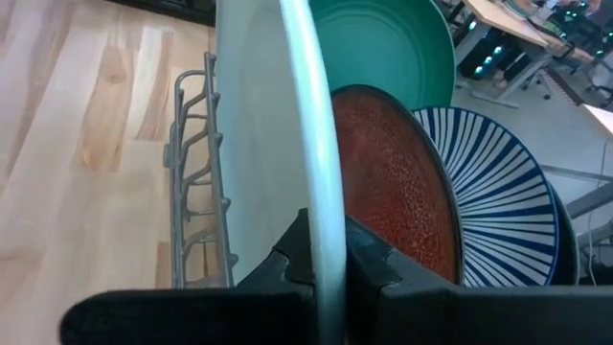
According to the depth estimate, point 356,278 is 0.071 metres from the camera.
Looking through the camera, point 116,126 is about 0.364 metres away.
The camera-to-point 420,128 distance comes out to 0.170 metres.
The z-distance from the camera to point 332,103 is 0.248 metres.
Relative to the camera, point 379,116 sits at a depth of 0.202 metres.
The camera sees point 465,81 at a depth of 3.092 metres.
